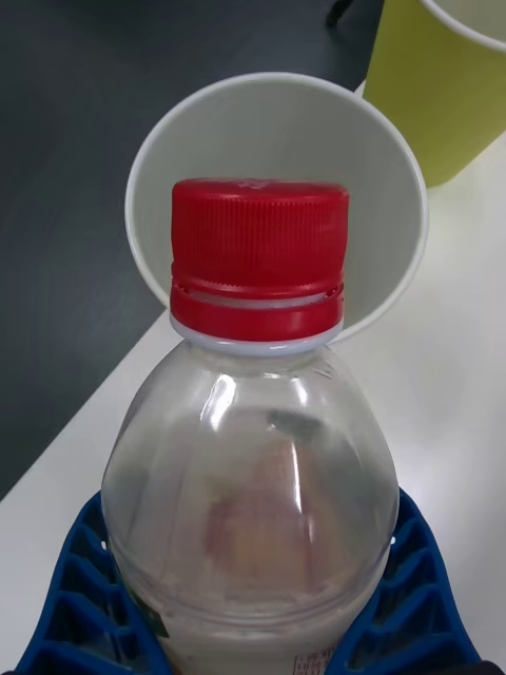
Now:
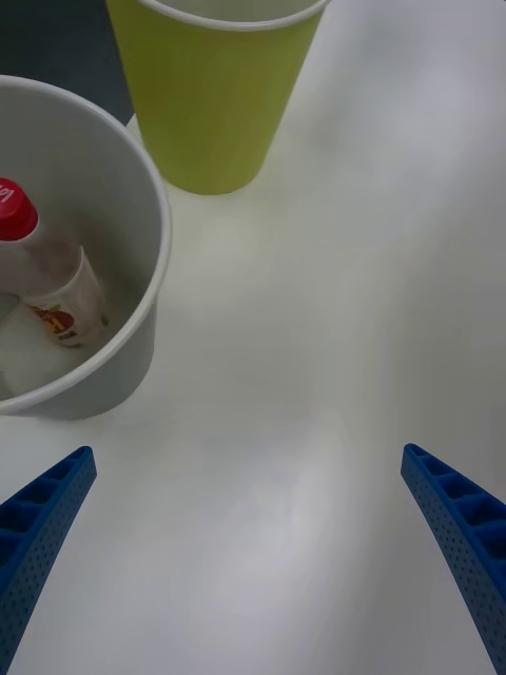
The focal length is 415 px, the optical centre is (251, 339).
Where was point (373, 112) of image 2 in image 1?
out of view
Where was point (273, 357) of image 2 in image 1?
[426, 349]
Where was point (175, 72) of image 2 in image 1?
[432, 75]
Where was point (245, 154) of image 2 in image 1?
[456, 155]
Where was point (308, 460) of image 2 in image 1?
[434, 449]
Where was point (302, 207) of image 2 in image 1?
[489, 214]
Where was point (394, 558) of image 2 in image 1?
[490, 558]
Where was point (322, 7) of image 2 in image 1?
out of view
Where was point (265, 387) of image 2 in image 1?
[411, 374]
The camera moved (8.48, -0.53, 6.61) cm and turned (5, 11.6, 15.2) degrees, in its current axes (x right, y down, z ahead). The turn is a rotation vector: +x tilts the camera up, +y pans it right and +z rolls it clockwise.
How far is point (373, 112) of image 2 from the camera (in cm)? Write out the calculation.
Same point in image 1: out of view, so can't triangulate
Depth by eye ~ 60.3 cm
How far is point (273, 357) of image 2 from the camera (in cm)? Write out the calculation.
Same point in image 1: (426, 349)
Lens distortion: small
Corrected for the turn = (426, 349) rotated by (-5, -11.6, -15.2) degrees = (336, 350)
Parallax in x = 336 - 273 = 63 px
Pixels from centre = 336 - 251 = 85 px
Depth = (focal length * move right - pixels from centre * move ahead) / parallax = (415 * 8.48 - 85 * 6.61) / 63 = (3519.2 - 561.85) / 63 = 2957.35 / 63 = 46.9 cm
